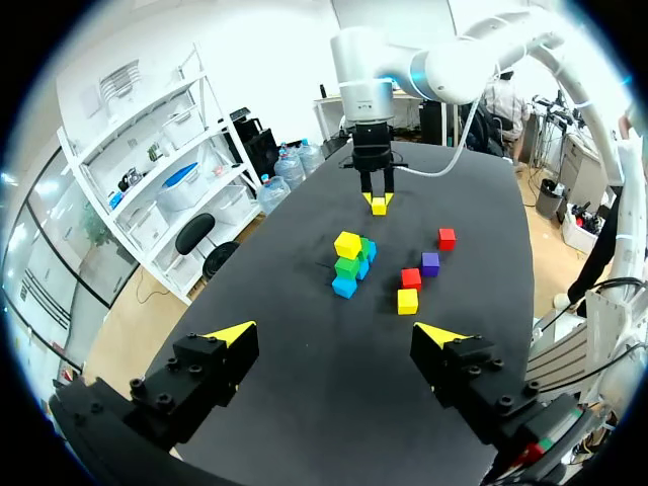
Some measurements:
> What's the camera's distance to the spot at 206,268?
A) 1.78 meters
B) 1.13 meters
B
> From this vantage point, how far off is the spot at 303,171?
A) 1.94 meters
B) 0.73 meters
C) 0.44 meters
D) 1.19 meters
A
> the depth at the spot at 181,182?
A) 1.11 meters
B) 0.61 meters
A
> Of the spot at 291,132 and the spot at 259,142, which is a longer way from the camera?
A) the spot at 259,142
B) the spot at 291,132
B
> What's the camera depth reading for the spot at 224,171?
A) 1.57 meters
B) 6.77 meters
C) 3.26 meters
A
> Give me the range from the camera to the spot at 387,352.
A) 0.54 meters
B) 0.29 meters
C) 0.15 meters
B
